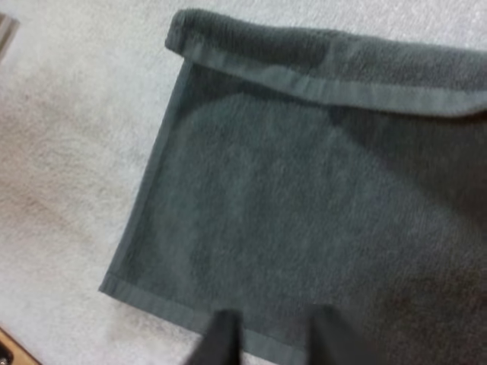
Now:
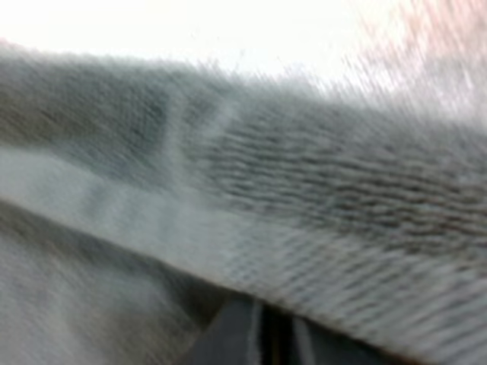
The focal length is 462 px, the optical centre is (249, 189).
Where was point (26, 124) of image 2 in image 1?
[246, 25]
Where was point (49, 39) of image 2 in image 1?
out of view
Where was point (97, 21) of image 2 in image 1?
out of view
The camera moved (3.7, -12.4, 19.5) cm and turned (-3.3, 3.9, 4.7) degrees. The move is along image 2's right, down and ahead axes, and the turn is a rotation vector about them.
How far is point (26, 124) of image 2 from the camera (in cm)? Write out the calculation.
Same point in image 1: (246, 25)
Lens distortion: small
With the camera's turn undone = (246, 25) rotated by (3.3, -3.9, -4.7) degrees = (199, -4)
Shift in x = 199 - 26 = 173 px
Pixels from centre = 199 - 249 = -50 px
Depth = (focal length · move right - pixels from centre · move ahead) / shift = (462 · 3.7 - (-50) · 19.5) / 173 = (1709.4 - (-975)) / 173 = 2684.4 / 173 = 15.5 cm
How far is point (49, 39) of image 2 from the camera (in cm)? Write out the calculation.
Same point in image 1: out of view, so can't triangulate
Estimated depth ≈ 16.3 cm
